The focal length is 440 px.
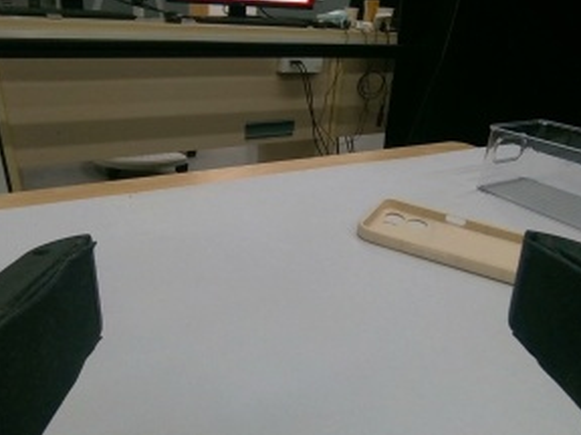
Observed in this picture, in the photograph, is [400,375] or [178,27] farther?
[178,27]

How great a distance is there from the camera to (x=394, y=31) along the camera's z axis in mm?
1758

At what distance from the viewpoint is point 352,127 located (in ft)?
6.187

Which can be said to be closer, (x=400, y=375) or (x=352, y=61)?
(x=400, y=375)

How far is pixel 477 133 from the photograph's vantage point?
4.890ft

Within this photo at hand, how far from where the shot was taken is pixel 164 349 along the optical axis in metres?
0.240

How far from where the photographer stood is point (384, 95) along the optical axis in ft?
6.165

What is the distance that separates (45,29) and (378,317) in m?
1.288

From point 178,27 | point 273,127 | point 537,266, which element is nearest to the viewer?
point 537,266

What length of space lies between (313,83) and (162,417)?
1.624m

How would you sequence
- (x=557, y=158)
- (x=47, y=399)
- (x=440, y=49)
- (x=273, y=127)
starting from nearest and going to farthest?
1. (x=47, y=399)
2. (x=557, y=158)
3. (x=440, y=49)
4. (x=273, y=127)

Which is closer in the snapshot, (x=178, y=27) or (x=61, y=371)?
(x=61, y=371)

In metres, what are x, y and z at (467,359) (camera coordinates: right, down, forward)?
(0.100, 0.081, 0.254)

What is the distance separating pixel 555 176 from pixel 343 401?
36.7cm

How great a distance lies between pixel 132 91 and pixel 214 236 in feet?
3.888

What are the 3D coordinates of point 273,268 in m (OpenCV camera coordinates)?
(-0.013, 0.039, 0.328)

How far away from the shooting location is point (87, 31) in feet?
4.010

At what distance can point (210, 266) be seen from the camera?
323 millimetres

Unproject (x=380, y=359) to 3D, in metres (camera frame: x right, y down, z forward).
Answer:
(0.050, 0.080, 0.249)

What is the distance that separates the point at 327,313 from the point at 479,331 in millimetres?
94

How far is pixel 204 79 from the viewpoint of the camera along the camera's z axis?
4.861ft

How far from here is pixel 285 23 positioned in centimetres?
174.8

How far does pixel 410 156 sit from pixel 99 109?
107.2cm
